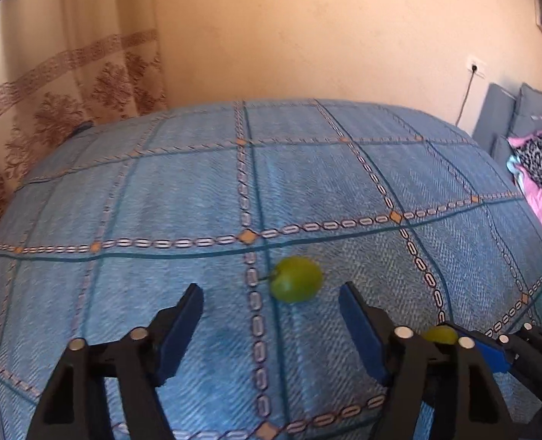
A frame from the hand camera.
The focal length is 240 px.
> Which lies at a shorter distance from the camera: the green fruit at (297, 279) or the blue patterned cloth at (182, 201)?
the green fruit
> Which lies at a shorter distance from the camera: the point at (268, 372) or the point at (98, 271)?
the point at (268, 372)
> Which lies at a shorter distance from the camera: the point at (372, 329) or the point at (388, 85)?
the point at (372, 329)
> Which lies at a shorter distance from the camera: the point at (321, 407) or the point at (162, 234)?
the point at (321, 407)
